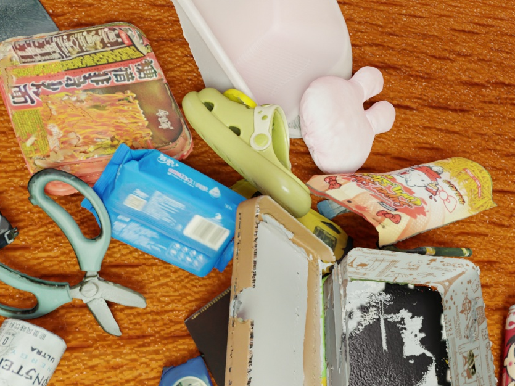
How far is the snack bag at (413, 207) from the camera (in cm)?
64.1
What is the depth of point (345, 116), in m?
0.67
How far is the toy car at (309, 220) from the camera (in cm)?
62.5
